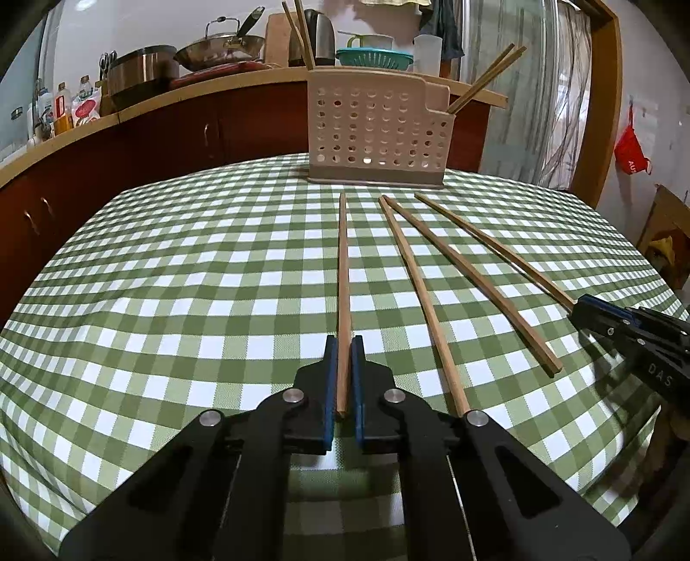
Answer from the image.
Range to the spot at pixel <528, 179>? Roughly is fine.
136 centimeters.
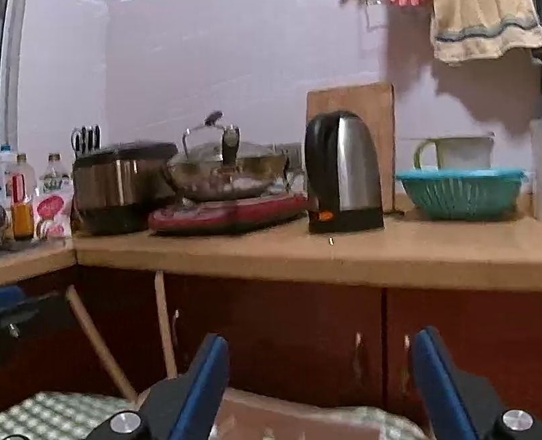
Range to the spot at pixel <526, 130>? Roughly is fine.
88 centimeters.
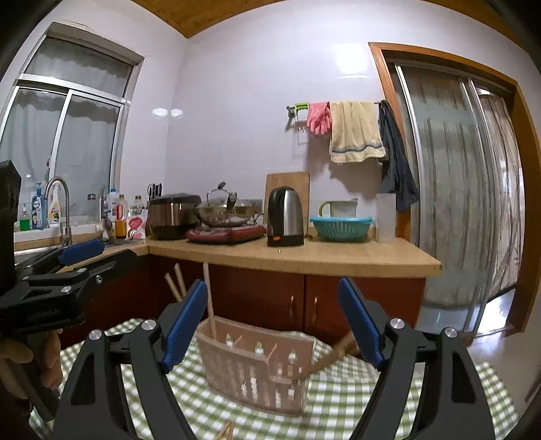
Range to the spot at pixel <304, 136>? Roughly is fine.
112 centimeters.
